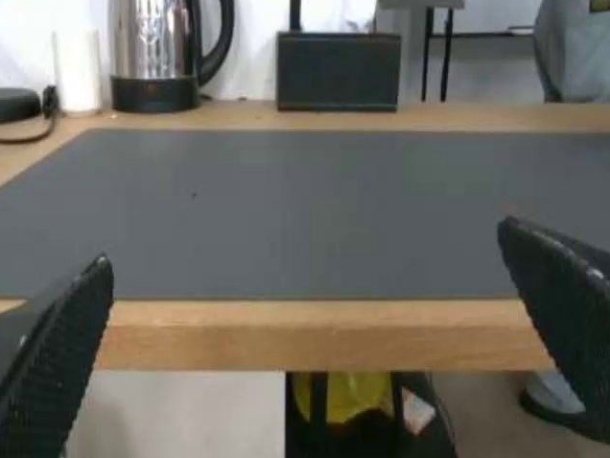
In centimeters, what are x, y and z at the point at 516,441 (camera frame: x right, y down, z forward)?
(62.3, 47.1, 145.3)

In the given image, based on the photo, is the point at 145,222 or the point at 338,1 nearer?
the point at 145,222

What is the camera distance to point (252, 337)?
0.766ft

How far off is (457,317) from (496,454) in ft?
4.374

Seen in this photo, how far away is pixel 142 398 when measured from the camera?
106.9 cm

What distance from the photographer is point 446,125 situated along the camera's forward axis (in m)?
0.683

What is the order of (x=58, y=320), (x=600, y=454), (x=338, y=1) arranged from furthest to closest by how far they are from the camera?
(x=600, y=454) > (x=338, y=1) > (x=58, y=320)

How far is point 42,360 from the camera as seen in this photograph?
0.083 m

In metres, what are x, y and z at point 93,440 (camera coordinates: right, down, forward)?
(-0.509, 0.383, 1.091)

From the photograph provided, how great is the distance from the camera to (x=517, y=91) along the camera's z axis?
2.874m

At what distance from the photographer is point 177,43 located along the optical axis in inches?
28.08

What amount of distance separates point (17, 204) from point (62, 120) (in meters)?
0.347

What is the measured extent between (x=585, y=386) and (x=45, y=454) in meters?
0.106

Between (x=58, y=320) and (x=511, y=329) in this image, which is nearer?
(x=58, y=320)

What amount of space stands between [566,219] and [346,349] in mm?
212

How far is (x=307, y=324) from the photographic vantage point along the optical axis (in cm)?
23.5

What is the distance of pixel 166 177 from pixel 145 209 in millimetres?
78

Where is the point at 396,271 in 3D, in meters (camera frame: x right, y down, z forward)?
(0.053, 0.019, 0.282)

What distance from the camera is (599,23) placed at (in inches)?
46.93

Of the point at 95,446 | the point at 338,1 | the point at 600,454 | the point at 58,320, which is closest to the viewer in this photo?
the point at 58,320

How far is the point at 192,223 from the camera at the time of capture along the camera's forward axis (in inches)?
13.19

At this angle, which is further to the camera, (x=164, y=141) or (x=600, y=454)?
(x=600, y=454)

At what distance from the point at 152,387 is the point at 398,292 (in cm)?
93.3
